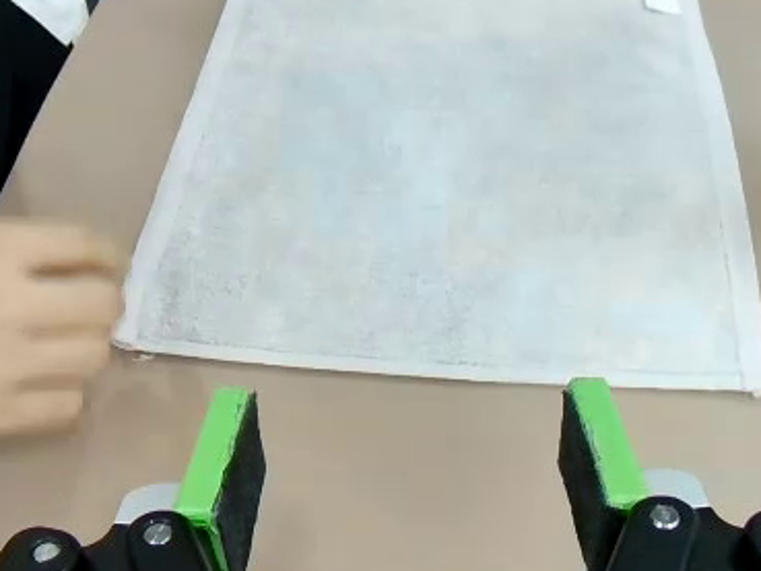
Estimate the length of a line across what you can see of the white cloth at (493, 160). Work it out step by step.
Actual size ≈ 33.9 cm
Edge pixels: (176, 146), (737, 171)
Size in pixels = √((737 − 176)² + (171 − 146)²) = 562 px
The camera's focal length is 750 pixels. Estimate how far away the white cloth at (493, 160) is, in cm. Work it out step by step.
Depth = focal length × actual size / size in pixels = 750 × 33.9 / 562 = 45.2 cm
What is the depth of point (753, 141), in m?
0.435
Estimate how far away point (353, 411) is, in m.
0.345
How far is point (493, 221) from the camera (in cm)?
40.4
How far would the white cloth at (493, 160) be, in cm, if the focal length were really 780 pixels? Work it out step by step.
Depth = focal length × actual size / size in pixels = 780 × 33.9 / 562 = 47.0 cm
